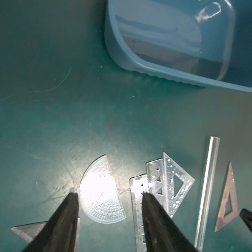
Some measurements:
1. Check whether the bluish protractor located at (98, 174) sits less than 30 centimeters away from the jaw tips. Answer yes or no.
yes
